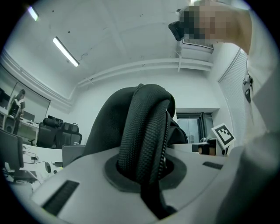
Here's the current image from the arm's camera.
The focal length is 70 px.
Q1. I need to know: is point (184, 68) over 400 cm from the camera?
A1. No

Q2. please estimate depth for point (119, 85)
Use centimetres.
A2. About 193.2 cm

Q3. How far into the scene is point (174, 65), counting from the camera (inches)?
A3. About 53.5 in

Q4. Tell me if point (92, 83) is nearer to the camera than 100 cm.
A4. No

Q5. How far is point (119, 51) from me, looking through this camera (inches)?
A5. About 60.6 in

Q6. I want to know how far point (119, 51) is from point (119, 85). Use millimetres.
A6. About 1070 mm

